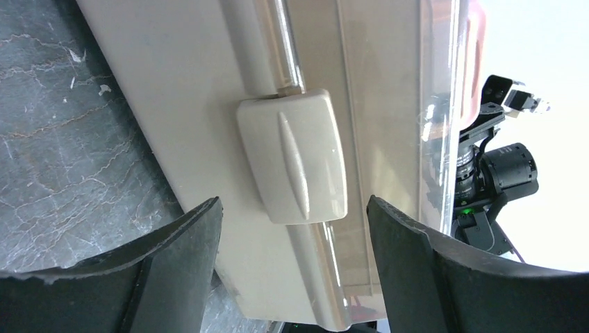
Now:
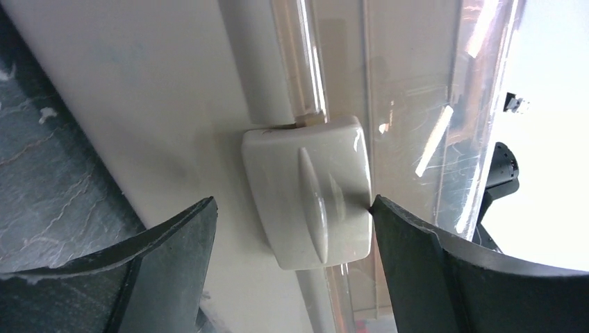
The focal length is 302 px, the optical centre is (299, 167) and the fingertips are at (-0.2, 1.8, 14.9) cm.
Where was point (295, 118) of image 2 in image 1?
[277, 89]
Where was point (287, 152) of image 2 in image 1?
[269, 116]
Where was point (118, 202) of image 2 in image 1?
[151, 165]
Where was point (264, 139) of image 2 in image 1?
[253, 106]
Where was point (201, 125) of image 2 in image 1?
[209, 96]
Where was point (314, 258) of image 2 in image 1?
[299, 214]
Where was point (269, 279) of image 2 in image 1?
[266, 234]
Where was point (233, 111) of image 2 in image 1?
[231, 85]
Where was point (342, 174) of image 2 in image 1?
[314, 138]
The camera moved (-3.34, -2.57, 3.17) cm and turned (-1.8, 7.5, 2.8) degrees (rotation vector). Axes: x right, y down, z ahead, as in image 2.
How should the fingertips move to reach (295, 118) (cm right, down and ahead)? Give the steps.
In image 1: (277, 89)
Lens distortion: small
With the camera's turn undone = (277, 89) rotated by (1.8, -7.5, -2.8) degrees = (232, 79)
Shift in x = 232 - 295 = -63 px
Pixels from centre = 232 - 299 = -67 px
Depth = (focal length * move right - pixels from centre * move ahead) / shift = (302 * (-3.34) - (-67) * 3.17) / (-63) = (-1008.68 - (-212.39)) / (-63) = -796.29 / (-63) = 12.6 cm
Right of the camera = (x - centre x) * depth / focal length = (295 - 299) * 12.6 / 302 = -0.2 cm
Down from the camera = (y - centre y) * depth / focal length = (118 - 167) * 12.6 / 302 = -2.0 cm
Offset = (right, down, depth) - fingertips = (-0.2, -2.0, 12.6) - (-0.2, 1.8, 14.9) = (0.0, -3.8, -2.3) cm
Is that point where the fingertips would close? no
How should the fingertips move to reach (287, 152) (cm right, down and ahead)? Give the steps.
In image 1: (269, 116)
Lens distortion: small
With the camera's turn undone = (269, 116) rotated by (1.8, -7.5, -2.8) degrees = (225, 107)
Shift in x = 225 - 287 = -62 px
Pixels from centre = 225 - 299 = -74 px
Depth = (focal length * move right - pixels from centre * move ahead) / shift = (302 * (-3.34) - (-74) * 3.17) / (-62) = (-1008.68 - (-234.58)) / (-62) = -774.1 / (-62) = 12.5 cm
Right of the camera = (x - centre x) * depth / focal length = (287 - 299) * 12.5 / 302 = -0.5 cm
Down from the camera = (y - centre y) * depth / focal length = (152 - 167) * 12.5 / 302 = -0.6 cm
Offset = (right, down, depth) - fingertips = (-0.5, -0.6, 12.5) - (-0.2, 1.8, 14.9) = (-0.3, -2.4, -2.4) cm
Is that point where the fingertips would close? no
